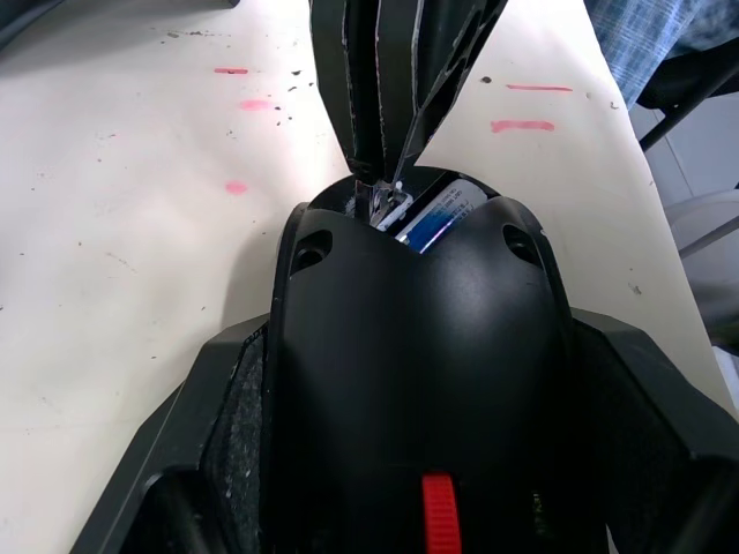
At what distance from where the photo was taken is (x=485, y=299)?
3.53 inches

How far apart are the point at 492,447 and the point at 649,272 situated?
77 mm

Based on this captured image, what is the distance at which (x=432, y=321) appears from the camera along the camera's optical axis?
0.274 ft

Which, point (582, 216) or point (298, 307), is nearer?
point (298, 307)

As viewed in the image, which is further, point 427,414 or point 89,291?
point 89,291

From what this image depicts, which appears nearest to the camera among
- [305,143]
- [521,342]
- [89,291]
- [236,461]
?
[236,461]

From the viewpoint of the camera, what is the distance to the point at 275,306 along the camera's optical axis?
84 millimetres

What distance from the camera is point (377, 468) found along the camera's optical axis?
0.07 metres

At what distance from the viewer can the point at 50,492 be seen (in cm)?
8.8

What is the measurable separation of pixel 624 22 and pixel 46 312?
652 mm

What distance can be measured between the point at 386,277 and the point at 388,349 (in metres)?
0.02

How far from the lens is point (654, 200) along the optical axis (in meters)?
0.14

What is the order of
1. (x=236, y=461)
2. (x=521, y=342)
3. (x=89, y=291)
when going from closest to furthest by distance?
(x=236, y=461) → (x=521, y=342) → (x=89, y=291)

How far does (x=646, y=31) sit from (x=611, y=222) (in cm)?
55.8

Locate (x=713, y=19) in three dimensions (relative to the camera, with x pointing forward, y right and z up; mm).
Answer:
(608, 461, 349)

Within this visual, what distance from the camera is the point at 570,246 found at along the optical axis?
126mm

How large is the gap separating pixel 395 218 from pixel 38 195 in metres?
0.10

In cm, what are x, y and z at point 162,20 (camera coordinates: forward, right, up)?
(17.0, -8.0, 9.8)

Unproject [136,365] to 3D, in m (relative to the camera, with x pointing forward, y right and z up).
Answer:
(0.102, -0.053, -0.020)

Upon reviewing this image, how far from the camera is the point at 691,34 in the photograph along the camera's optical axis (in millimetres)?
625

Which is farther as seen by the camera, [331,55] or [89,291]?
[89,291]

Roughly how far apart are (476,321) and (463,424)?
2.0 centimetres

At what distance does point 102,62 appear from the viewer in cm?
15.6
